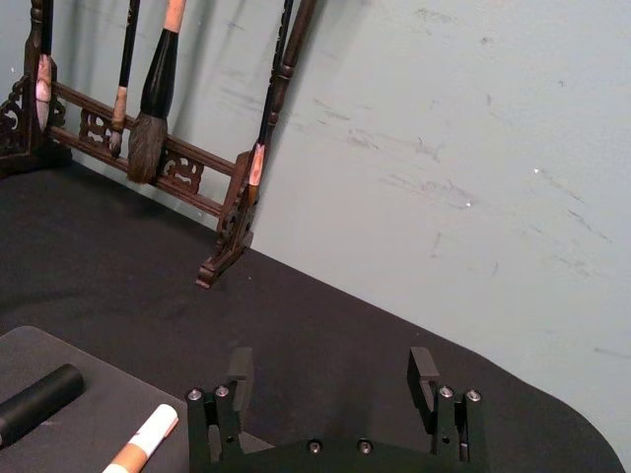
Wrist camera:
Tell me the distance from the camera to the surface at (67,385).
About 8.8 inches.
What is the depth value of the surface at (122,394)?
About 9.6 inches.
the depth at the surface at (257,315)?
About 13.9 inches.
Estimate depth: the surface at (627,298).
About 13.6 inches.
